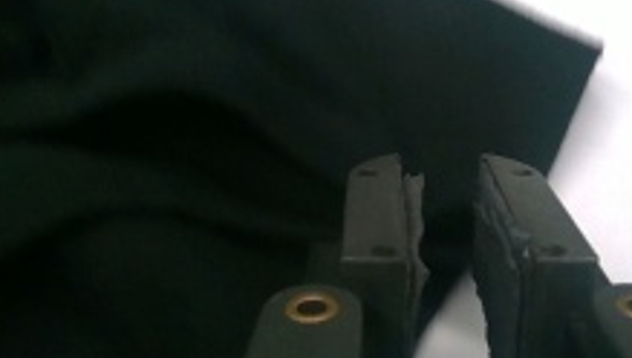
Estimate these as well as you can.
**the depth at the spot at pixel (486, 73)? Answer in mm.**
Depth: 163mm.

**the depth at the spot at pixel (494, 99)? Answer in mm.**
Depth: 159mm.

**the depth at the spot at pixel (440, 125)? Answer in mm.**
Depth: 157mm.

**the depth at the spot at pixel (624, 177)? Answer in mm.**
Depth: 145mm.

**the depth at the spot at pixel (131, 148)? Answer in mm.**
Depth: 164mm.

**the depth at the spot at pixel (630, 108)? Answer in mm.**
Depth: 158mm.

